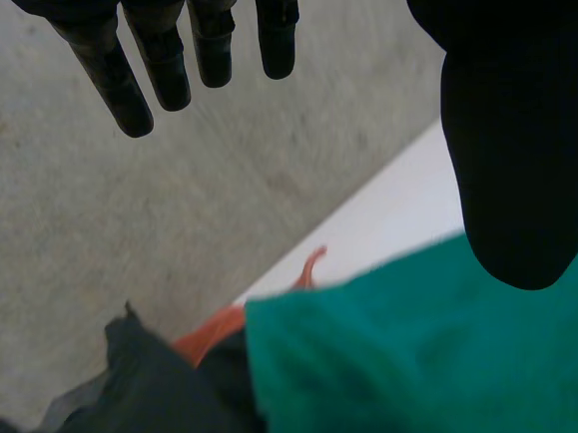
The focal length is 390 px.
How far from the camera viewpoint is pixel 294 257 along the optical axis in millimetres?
643

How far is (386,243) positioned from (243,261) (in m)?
0.268

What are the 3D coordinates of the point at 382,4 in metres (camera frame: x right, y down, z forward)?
(0.181, -0.409, 0.750)

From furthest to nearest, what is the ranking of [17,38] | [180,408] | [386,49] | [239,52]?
[386,49] → [239,52] → [17,38] → [180,408]

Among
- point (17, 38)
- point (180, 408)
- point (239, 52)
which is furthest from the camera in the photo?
point (239, 52)

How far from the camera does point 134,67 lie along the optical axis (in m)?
0.582

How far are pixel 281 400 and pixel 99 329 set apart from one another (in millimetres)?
431

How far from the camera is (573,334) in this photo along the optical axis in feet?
0.770

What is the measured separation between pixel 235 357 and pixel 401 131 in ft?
2.010

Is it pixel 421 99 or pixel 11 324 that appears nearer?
pixel 11 324

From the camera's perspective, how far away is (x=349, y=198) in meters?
0.730

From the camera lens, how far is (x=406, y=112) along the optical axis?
2.550 ft

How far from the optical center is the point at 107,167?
57.3 centimetres

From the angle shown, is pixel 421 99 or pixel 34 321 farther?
pixel 421 99

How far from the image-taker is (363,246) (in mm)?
510

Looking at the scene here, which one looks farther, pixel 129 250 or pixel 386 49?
pixel 386 49

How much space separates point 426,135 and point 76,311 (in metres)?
0.681

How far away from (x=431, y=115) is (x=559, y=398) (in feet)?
2.238

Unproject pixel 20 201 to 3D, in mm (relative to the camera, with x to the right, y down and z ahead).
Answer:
(-368, -21, 532)

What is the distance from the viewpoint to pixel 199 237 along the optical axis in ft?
2.056

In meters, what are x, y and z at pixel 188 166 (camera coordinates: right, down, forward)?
(-0.159, -0.080, 0.618)

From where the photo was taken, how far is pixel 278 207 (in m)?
0.677

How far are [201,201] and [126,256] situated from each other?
14.0 centimetres
